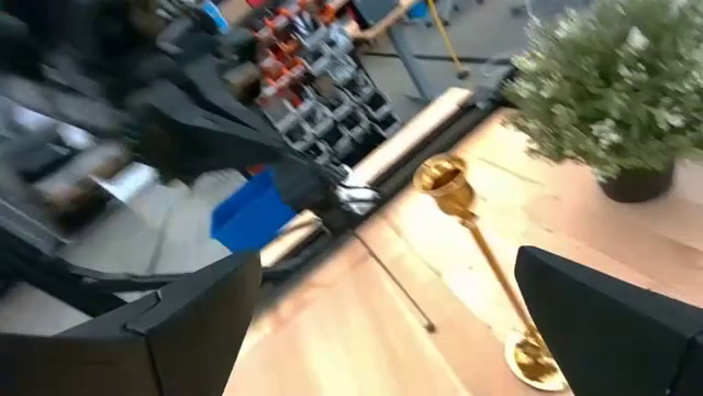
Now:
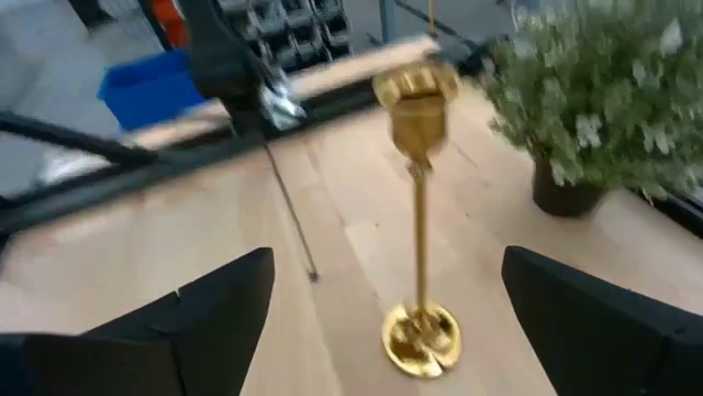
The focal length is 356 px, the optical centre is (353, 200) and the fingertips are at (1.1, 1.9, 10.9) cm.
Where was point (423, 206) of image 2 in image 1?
[486, 245]
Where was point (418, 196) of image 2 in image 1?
[478, 239]
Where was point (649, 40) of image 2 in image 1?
[621, 46]
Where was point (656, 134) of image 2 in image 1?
[664, 114]
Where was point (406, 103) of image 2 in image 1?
[439, 189]
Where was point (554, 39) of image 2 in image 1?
[541, 78]
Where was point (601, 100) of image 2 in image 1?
[604, 104]
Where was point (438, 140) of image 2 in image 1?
[471, 198]
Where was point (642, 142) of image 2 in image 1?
[656, 124]
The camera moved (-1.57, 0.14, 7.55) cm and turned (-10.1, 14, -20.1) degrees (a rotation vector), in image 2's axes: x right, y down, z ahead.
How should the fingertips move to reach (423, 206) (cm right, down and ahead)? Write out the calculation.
Match in image 1: (486, 245)
Lens distortion: small
Corrected for the turn = (486, 245) rotated by (10.1, -14, 20.1) degrees = (383, 208)
Shift in x = 383 - 423 = -40 px
Pixels from centre = 383 - 353 = 30 px
Depth = (focal length × move right - pixels from centre × move ahead) / shift = (356 × (-1.57) - 30 × 7.55) / (-40) = (-558.92 - 226.5) / (-40) = -785.42 / (-40) = 19.6 cm
Right of the camera = (x - centre x) × depth / focal length = (423 - 353) × 19.6 / 356 = 3.9 cm
Down from the camera = (y - centre y) × depth / focal length = (206 - 200) × 19.6 / 356 = 0.3 cm
From the fingertips = (right, down, depth) - fingertips = (3.9, 0.3, 19.6) - (1.1, 1.9, 10.9) = (2.8, -1.6, 8.7) cm
Would the fingertips close on that exact spot? no
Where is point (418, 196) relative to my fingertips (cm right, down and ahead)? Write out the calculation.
Match in image 1: (478, 239)
Lens distortion: small
Corrected for the turn = (478, 239) rotated by (10.1, -14, 20.1) degrees = (378, 200)
Shift in x = 378 - 418 = -40 px
Pixels from centre = 378 - 353 = 25 px
Depth = (focal length × move right - pixels from centre × move ahead) / shift = (356 × (-1.57) - 25 × 7.55) / (-40) = (-558.92 - 188.75) / (-40) = -747.67 / (-40) = 18.7 cm
Right of the camera = (x - centre x) × depth / focal length = (418 - 353) × 18.7 / 356 = 3.4 cm
Down from the camera = (y - centre y) × depth / focal length = (196 - 200) × 18.7 / 356 = -0.2 cm
From the fingertips = (right, down, depth) - fingertips = (3.4, -0.2, 18.7) - (1.1, 1.9, 10.9) = (2.3, -2.1, 7.8) cm
Would the fingertips close on that exact spot? no
